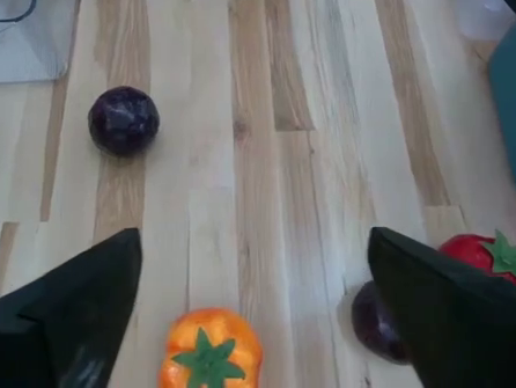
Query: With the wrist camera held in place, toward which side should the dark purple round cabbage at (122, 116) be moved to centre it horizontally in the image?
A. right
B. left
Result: A
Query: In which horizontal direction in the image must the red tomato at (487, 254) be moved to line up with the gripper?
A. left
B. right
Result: A
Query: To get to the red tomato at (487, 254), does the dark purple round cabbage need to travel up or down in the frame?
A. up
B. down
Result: B
